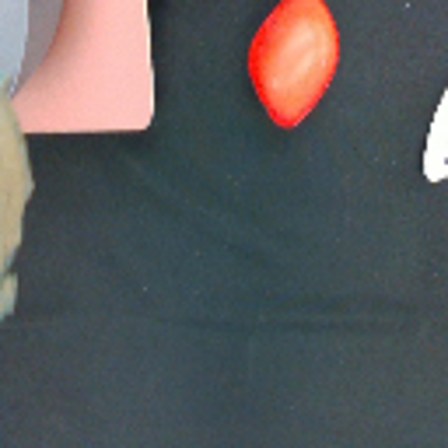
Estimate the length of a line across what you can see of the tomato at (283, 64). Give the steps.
True size: about 5.8 cm
Edge pixels: (250, 64), (337, 64)
Apparent size = 337 - 250 = 87 px
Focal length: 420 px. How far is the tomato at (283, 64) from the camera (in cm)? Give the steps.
Distance = focal length * true size / apparent size = 420 * 5.8 / 87 = 28.0 cm
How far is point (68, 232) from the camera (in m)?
0.35
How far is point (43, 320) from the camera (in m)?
0.38
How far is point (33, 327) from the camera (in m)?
0.38
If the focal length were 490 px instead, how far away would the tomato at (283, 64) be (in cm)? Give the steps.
Distance = focal length * true size / apparent size = 490 * 5.8 / 87 = 32.7 cm
